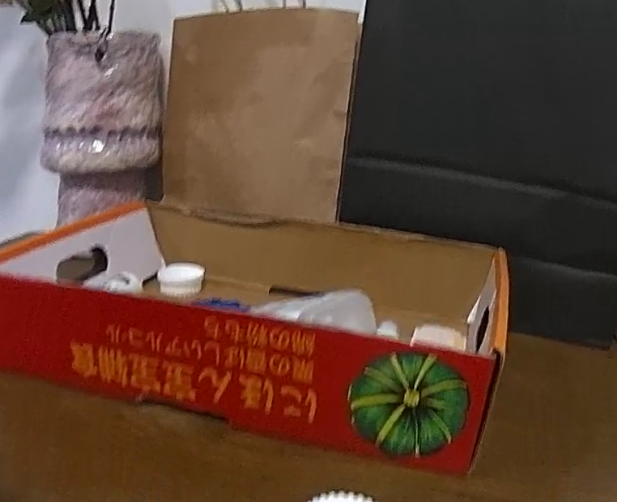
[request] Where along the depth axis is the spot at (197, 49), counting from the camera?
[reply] It's roughly 0.615 m from the lens.
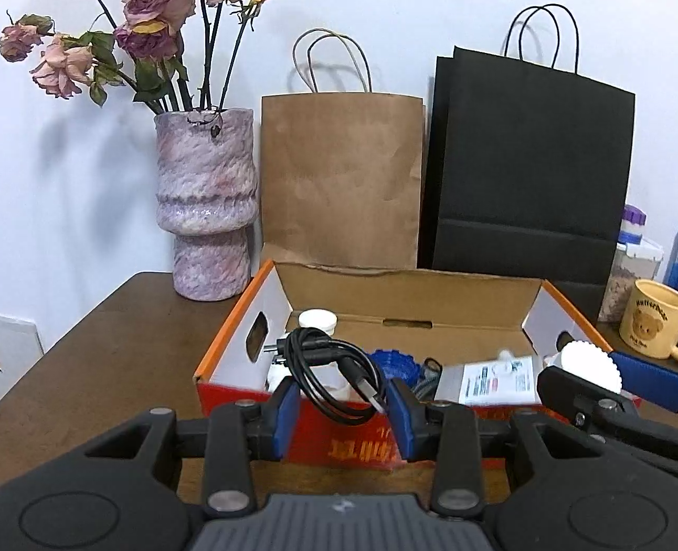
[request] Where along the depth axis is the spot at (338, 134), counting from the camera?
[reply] It's roughly 0.462 m from the lens.
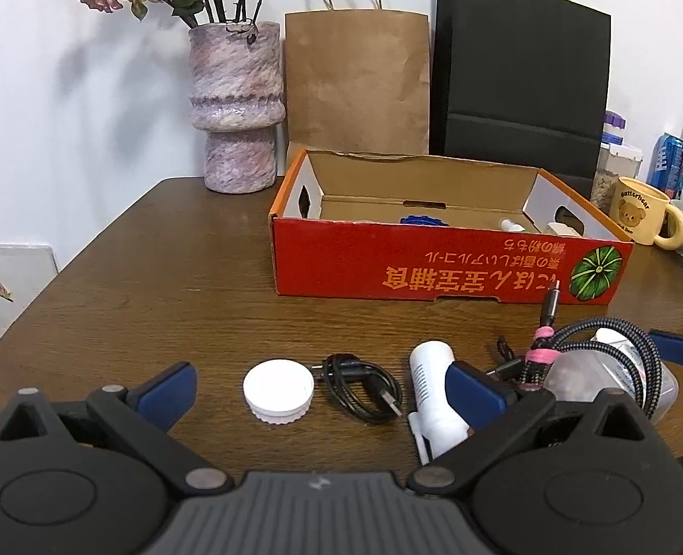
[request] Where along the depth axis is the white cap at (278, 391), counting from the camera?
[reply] It's roughly 0.216 m from the lens.
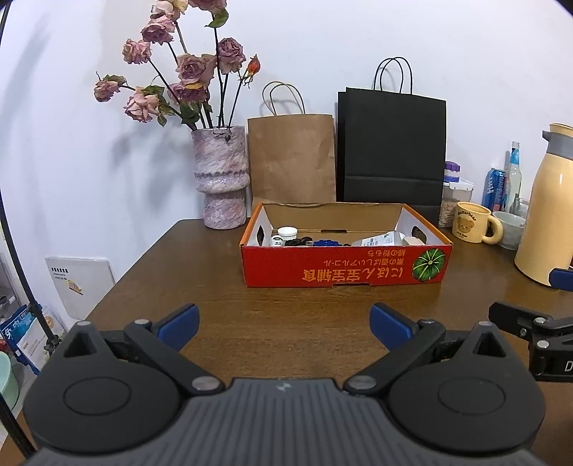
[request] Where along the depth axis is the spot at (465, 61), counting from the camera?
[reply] It's roughly 0.522 m from the lens.
